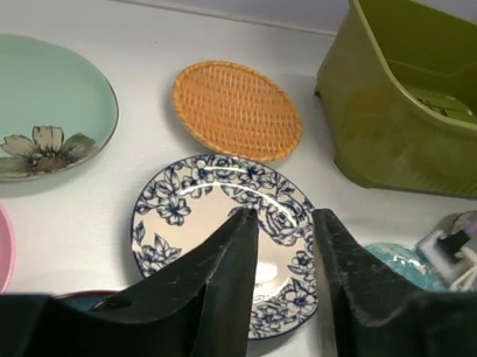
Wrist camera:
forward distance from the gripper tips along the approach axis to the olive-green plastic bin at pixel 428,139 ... 28 cm
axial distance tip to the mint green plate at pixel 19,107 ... 25 cm
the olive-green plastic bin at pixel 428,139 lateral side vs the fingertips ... Right
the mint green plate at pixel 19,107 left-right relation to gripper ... Left
